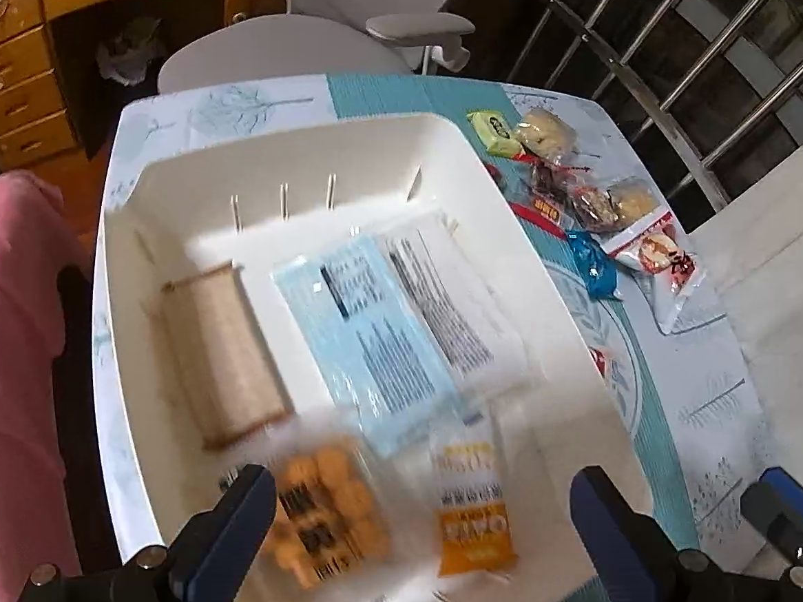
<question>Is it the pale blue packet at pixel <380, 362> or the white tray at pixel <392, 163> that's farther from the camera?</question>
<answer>the white tray</answer>
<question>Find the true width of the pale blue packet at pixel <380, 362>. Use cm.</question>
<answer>7 cm</answer>
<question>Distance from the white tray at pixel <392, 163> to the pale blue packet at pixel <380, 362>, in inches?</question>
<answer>6 in</answer>
